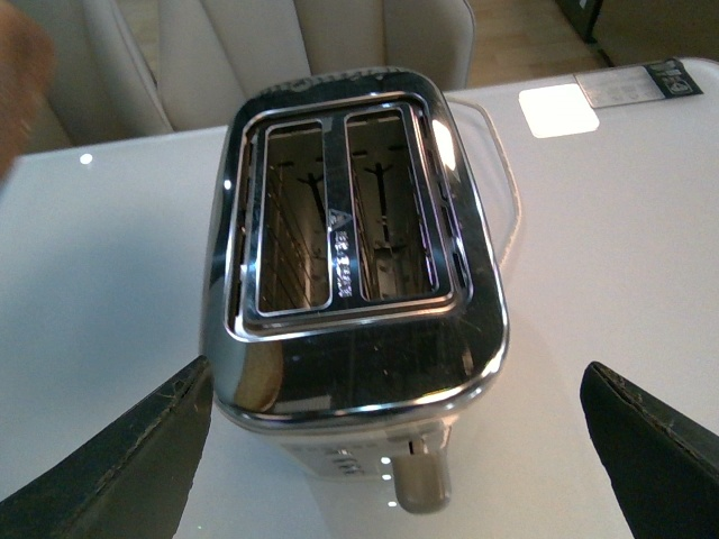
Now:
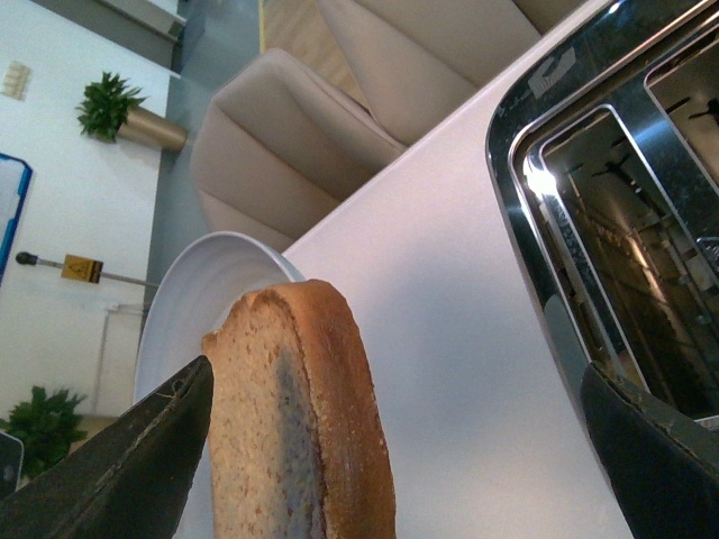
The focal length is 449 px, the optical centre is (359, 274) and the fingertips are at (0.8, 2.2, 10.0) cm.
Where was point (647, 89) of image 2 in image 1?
[345, 126]
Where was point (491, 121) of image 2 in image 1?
[247, 102]
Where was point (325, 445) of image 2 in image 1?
out of view
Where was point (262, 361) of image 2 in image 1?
out of view
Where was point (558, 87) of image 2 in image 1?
[299, 97]
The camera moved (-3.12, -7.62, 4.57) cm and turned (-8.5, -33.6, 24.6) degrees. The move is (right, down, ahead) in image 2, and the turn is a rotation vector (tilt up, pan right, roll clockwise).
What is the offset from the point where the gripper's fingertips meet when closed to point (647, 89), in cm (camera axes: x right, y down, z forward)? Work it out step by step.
Same point in image 1: (345, 126)
Lens distortion: small
Corrected for the turn = (345, 126) rotated by (8.5, 33.6, -24.6) degrees = (540, -16)
Shift in x = 540 − 647 = -107 px
Pixels from centre = 540 − 359 = 181 px
Depth = (focal length × move right − pixels from centre × move ahead) ÷ shift = (449 × (-3.12) − 181 × 4.57) ÷ (-107) = (-1400.88 − 827.17) ÷ (-107) = -2228.05 ÷ (-107) = 20.8 cm
Right of the camera ≈ 13.5 cm
Down from the camera ≈ -8.7 cm
Offset = (right, down, depth) − fingertips = (13.5, -8.7, 20.8) − (0.8, 2.2, 10.0) = (12.7, -10.9, 10.8) cm
If I closed now, would that point be between the fingertips? no
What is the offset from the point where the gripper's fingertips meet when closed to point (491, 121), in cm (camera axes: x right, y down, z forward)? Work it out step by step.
Same point in image 1: (247, 102)
Lens distortion: small
Corrected for the turn = (247, 102) rotated by (8.5, 33.6, -24.6) degrees = (430, 34)
Shift in y = 34 − 121 = -87 px
Pixels from centre = 34 − 274 = -240 px
Depth = (focal length × move down − pixels from centre × move ahead) ÷ shift = (449 × (-7.62) − (-240) × 4.57) ÷ (-87) = (-3421.38 − (-1096.8)) ÷ (-87) = -2324.58 ÷ (-87) = 26.7 cm
Right of the camera = (x − centre x) × depth ÷ focal length = (491 − 359) × 26.7 ÷ 449 = 7.8 cm
Down from the camera = (y − centre y) × depth ÷ focal length = (121 − 274) × 26.7 ÷ 449 = -9.1 cm
Offset = (right, down, depth) − fingertips = (7.8, -9.1, 26.7) − (0.8, 2.2, 10.0) = (7.0, -11.3, 16.7) cm
If I closed now, would that point be between the fingertips? no
